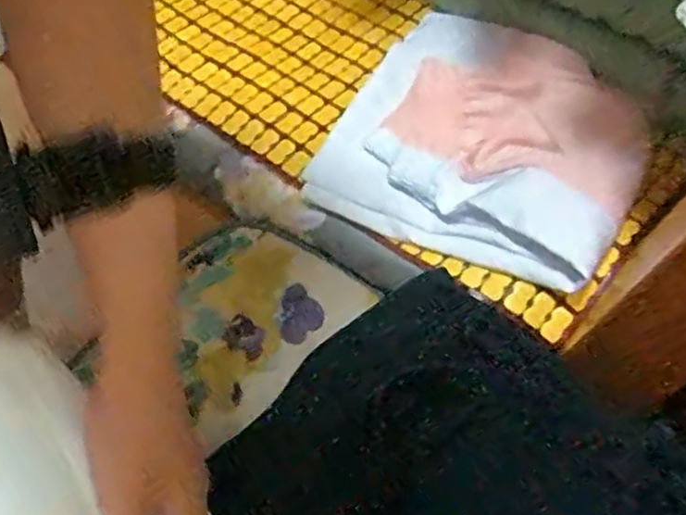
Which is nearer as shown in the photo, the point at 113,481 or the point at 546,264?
the point at 113,481

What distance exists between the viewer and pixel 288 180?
62.4 cm

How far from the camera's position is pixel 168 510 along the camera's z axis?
0.325 meters

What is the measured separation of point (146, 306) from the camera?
0.320 metres

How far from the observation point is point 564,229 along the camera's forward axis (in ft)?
1.795

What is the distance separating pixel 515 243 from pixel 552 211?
38 mm

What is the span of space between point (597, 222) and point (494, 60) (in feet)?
0.747

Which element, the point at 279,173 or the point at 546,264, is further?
the point at 279,173

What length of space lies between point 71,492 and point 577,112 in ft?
1.804

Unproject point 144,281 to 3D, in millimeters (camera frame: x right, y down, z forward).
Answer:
(-95, 11, 319)

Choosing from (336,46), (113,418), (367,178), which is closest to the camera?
(113,418)

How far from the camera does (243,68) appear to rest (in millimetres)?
696

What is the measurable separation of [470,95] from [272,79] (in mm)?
196

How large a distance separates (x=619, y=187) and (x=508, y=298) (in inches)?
5.58

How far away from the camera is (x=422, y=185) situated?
1.970 ft

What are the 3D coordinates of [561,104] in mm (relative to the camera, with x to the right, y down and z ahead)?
(204, -146, 670)

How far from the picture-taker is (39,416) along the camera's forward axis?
31.5 centimetres

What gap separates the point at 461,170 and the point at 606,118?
0.173m

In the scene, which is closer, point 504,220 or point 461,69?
point 504,220

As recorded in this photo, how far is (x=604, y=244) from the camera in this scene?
0.543m

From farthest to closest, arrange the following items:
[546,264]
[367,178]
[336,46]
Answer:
[336,46] → [367,178] → [546,264]

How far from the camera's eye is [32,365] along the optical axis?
1.033 feet

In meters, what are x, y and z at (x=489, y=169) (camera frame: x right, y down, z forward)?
(0.120, -0.076, 0.592)
